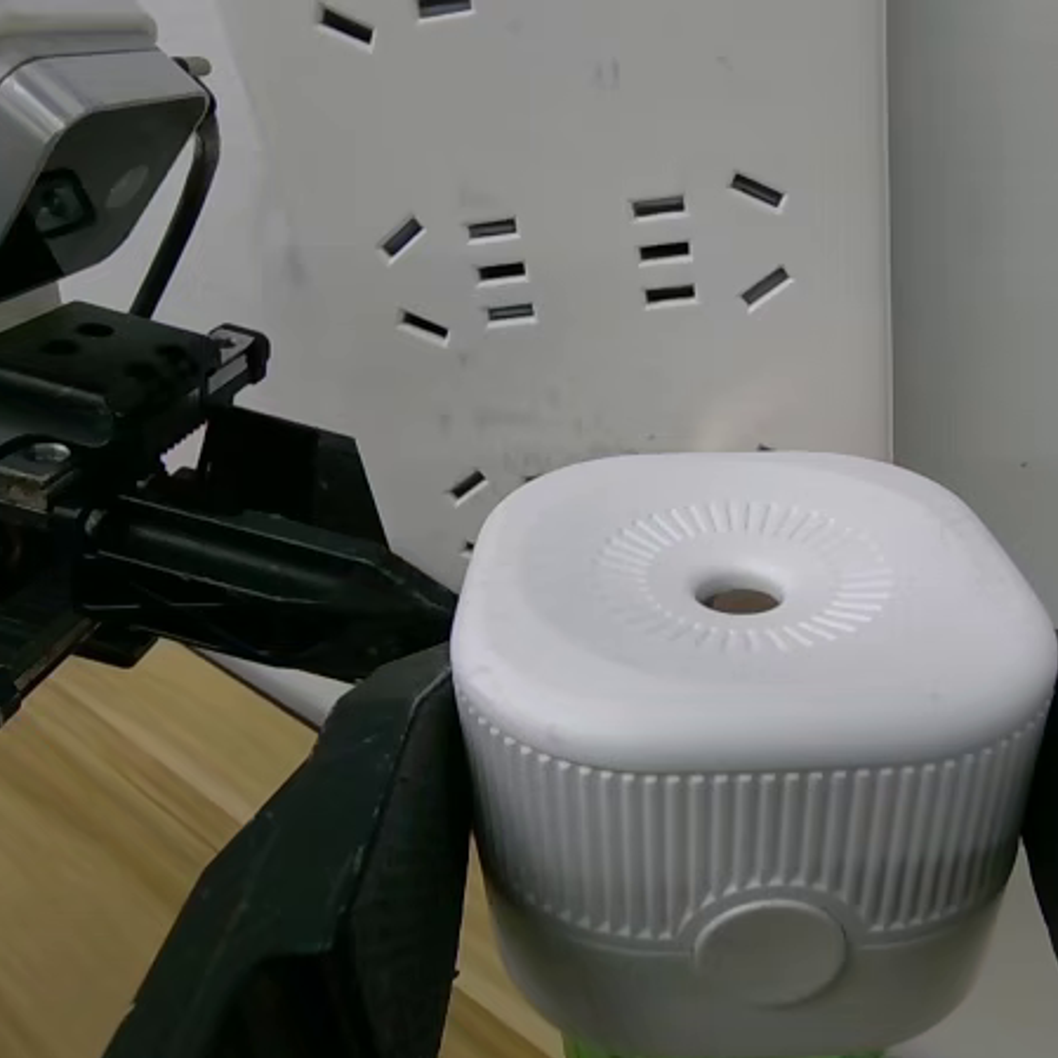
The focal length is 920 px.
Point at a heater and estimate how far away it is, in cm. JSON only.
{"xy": [757, 705], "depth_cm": 7.2}
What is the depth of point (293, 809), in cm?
6.7
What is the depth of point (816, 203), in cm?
12.3
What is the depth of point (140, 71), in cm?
13.3
